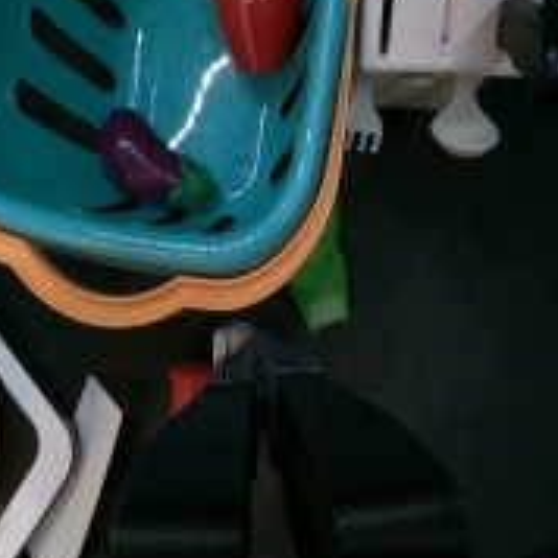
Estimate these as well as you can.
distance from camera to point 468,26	0.220 metres
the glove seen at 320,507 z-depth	no glove in this image
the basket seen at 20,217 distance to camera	0.231 metres
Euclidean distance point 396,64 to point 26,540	0.324 metres
